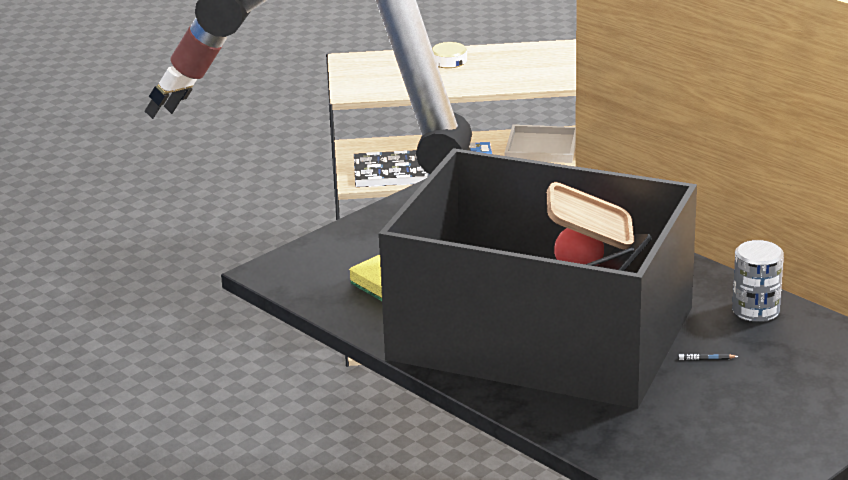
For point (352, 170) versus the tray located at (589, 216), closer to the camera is the tray located at (589, 216).
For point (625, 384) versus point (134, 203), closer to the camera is point (625, 384).
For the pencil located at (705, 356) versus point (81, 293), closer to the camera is the pencil located at (705, 356).
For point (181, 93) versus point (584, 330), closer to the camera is point (584, 330).
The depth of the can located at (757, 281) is 2.79 meters.
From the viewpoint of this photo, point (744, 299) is 2.82 meters away.
